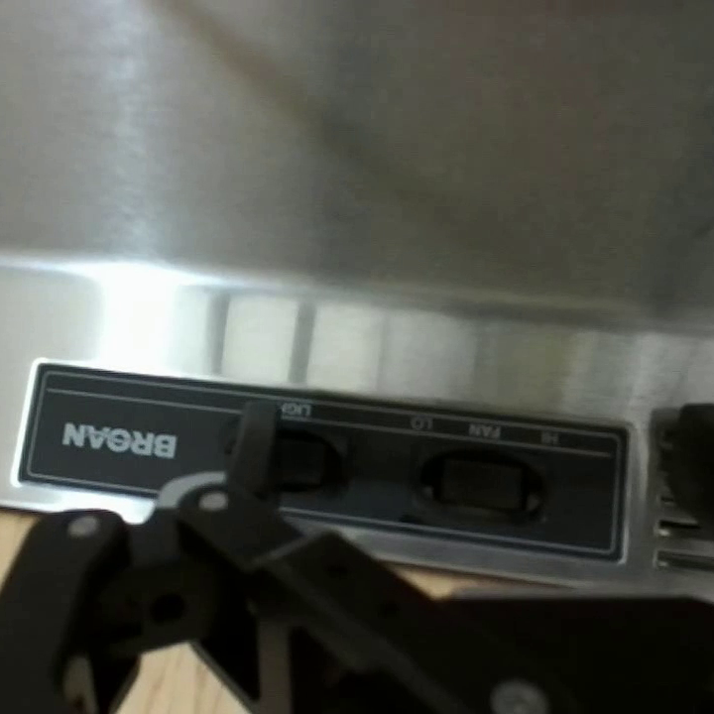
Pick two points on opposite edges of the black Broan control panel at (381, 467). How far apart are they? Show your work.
True size ≈ 14.5 cm
Opposite edges: (24, 425), (626, 497)
Size in pixels = √((626 − 24)² + (497 − 425)²) = 606 px
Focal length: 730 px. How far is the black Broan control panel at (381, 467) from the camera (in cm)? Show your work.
Depth = focal length × true size ÷ size in pixels = 730 × 14.5 ÷ 606 = 17.5 cm
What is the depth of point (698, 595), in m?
0.157
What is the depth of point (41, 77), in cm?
13.1
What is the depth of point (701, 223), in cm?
13.7
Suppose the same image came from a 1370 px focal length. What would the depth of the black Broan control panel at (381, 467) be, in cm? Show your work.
Depth = focal length × true size ÷ size in pixels = 1370 × 14.5 ÷ 606 = 32.8 cm
